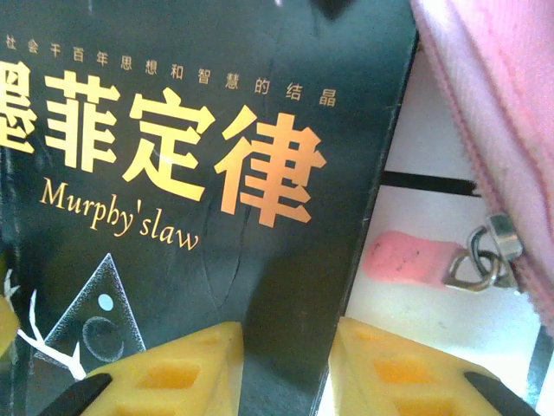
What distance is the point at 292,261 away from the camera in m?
0.086

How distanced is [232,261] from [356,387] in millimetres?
44

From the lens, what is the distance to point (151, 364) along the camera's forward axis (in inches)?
2.69

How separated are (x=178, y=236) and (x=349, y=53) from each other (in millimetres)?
63

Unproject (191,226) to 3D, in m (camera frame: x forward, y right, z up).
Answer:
(0.093, -0.023, -0.004)

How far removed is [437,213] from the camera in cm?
8.6

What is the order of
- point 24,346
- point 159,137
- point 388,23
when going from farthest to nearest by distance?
point 24,346 → point 159,137 → point 388,23

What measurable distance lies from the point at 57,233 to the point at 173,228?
4.6 cm

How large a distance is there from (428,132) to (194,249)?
0.068 meters

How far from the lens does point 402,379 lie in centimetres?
7.1

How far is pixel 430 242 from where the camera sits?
8.8 centimetres

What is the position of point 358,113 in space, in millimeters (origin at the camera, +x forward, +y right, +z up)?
(75, 18, 22)

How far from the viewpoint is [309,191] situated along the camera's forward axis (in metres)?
0.081

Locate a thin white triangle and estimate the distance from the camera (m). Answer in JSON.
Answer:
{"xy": [91, 312], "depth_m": 0.113}

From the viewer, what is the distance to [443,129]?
0.082m

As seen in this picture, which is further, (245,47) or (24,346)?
(24,346)

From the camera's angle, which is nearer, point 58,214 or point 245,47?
point 245,47

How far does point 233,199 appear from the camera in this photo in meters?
0.088
